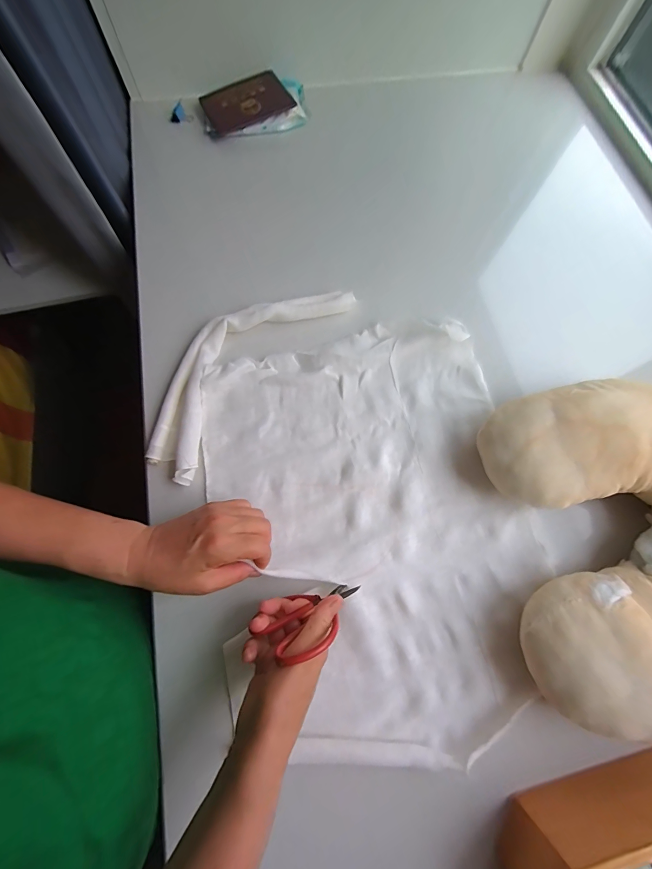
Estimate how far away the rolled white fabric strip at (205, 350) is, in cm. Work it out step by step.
Edges: (351, 292), (175, 483)
Real size ~ 34.3 cm
Size in the image = sqrt((351 - 175)**2 + (483 - 292)**2) = 260 px
Focal length ~ 330 px
Depth = focal length * real size / size in the image = 330 * 34.3 / 260 = 43.5 cm
